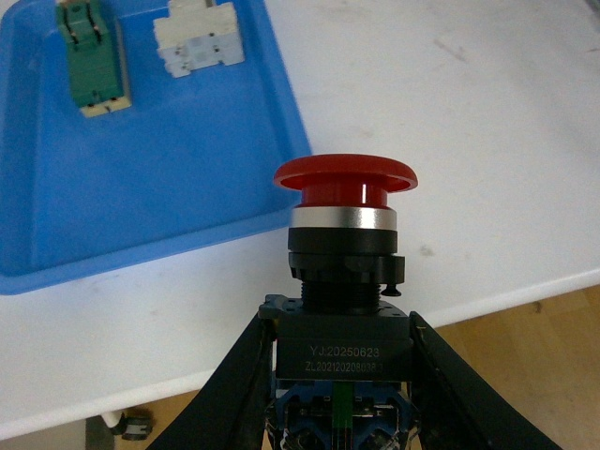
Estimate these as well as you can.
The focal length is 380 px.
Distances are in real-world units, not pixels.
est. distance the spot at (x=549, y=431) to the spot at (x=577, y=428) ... 2.5 in
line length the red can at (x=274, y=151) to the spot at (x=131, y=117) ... Not found
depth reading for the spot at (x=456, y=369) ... 3.0 in
